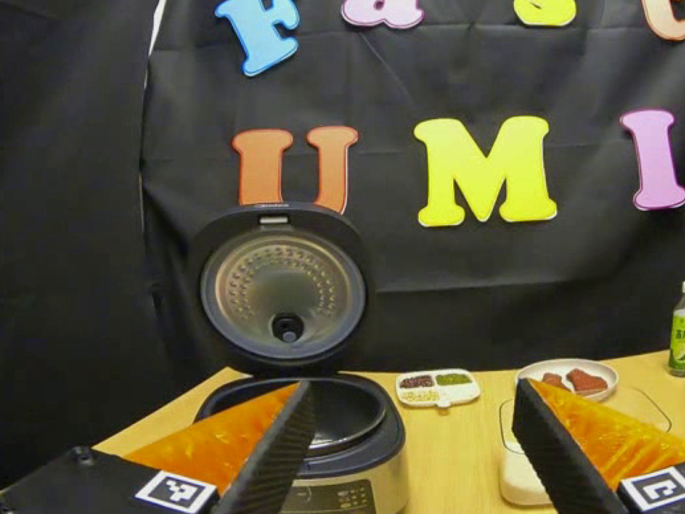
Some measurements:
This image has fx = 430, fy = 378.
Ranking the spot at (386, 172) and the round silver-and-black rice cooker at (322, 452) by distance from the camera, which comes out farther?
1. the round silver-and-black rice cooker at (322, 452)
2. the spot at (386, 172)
2
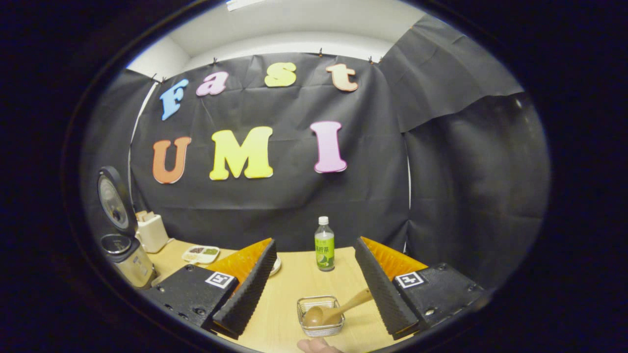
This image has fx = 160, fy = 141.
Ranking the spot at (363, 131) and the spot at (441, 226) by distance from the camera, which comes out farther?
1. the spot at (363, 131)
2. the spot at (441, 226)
1
